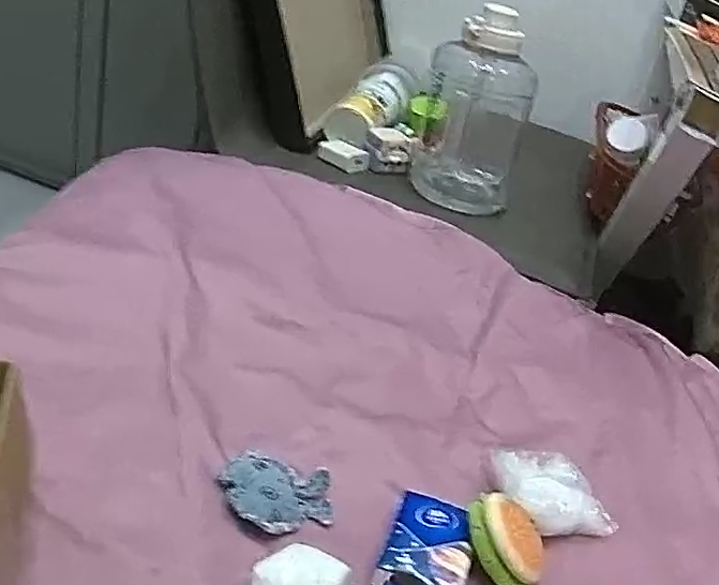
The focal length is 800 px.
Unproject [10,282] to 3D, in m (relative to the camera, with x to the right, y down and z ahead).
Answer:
(-0.264, -0.012, 0.570)

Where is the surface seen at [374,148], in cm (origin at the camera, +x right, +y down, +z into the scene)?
(2.0, -16.5, 91.2)

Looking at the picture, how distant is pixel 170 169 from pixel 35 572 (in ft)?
1.416

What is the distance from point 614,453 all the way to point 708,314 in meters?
0.519

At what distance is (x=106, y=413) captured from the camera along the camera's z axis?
493 millimetres

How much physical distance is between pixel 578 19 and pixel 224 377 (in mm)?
799

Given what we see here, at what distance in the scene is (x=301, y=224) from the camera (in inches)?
27.36

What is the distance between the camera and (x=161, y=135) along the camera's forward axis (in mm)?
1394

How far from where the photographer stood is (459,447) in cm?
54.2

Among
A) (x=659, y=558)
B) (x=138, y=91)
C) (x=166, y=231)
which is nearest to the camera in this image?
(x=659, y=558)

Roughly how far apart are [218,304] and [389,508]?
206 millimetres

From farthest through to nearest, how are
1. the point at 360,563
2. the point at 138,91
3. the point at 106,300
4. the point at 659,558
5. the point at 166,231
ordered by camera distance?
the point at 138,91 > the point at 166,231 > the point at 106,300 > the point at 659,558 > the point at 360,563

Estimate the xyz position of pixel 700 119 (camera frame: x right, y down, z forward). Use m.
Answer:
(0.297, -0.153, 0.635)

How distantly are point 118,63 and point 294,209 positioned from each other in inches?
31.73

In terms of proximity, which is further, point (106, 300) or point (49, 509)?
point (106, 300)

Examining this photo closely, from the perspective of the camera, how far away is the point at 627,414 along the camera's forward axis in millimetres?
602

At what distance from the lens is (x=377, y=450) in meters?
0.520

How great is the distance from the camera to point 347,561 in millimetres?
445

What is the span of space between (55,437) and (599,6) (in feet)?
3.028

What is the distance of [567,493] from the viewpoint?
48.7 centimetres

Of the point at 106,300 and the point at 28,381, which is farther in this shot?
the point at 106,300

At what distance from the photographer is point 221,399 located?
20.69 inches

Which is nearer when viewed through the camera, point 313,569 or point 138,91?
point 313,569
